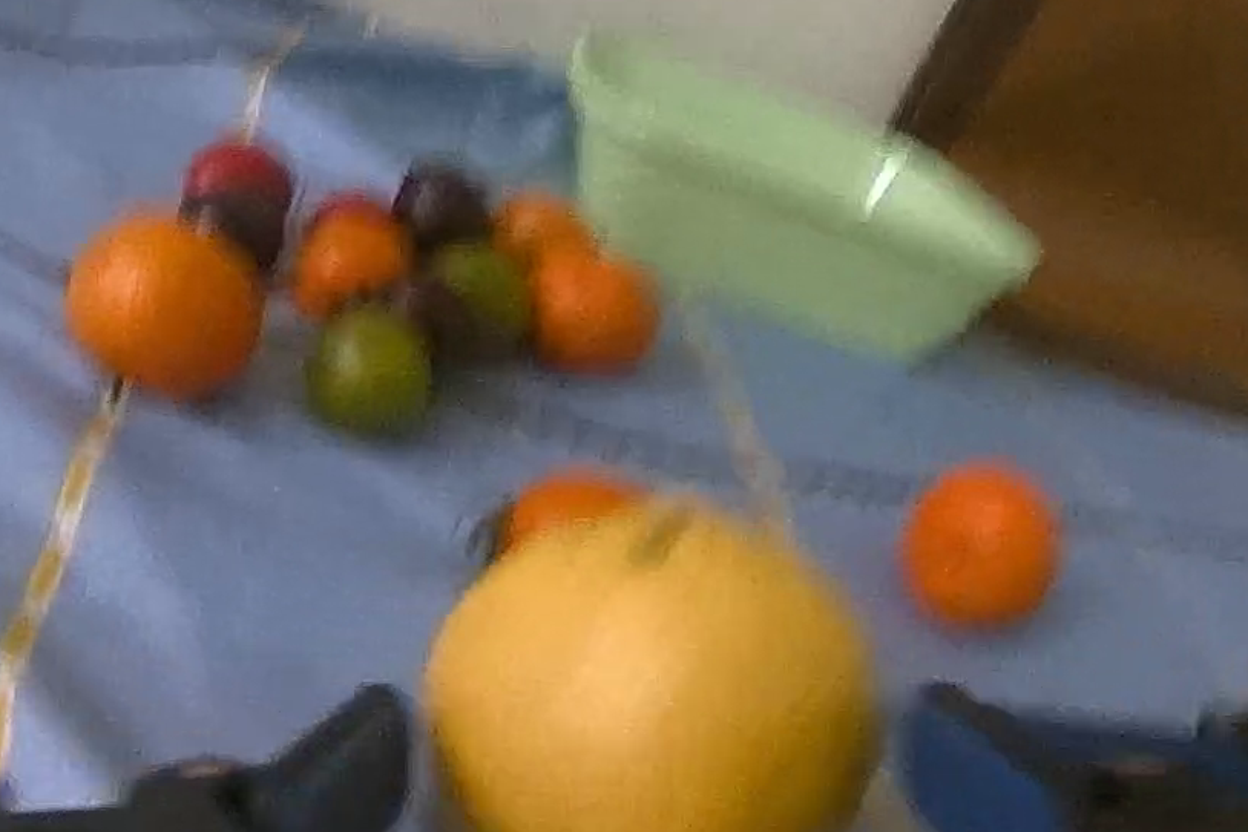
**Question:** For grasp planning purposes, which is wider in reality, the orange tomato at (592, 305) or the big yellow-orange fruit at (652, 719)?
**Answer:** the big yellow-orange fruit

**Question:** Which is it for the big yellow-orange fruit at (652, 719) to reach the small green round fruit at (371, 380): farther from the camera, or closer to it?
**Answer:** farther

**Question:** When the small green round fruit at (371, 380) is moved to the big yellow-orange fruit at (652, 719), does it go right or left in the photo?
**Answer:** right

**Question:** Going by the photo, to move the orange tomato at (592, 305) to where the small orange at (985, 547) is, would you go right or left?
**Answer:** right

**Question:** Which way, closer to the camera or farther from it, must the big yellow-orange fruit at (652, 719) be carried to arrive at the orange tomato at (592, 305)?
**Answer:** farther

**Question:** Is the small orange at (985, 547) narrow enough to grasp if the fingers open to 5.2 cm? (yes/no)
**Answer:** yes

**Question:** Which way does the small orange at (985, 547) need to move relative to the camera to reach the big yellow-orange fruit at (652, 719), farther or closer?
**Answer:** closer

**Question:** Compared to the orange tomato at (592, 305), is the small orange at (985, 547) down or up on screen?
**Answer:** down

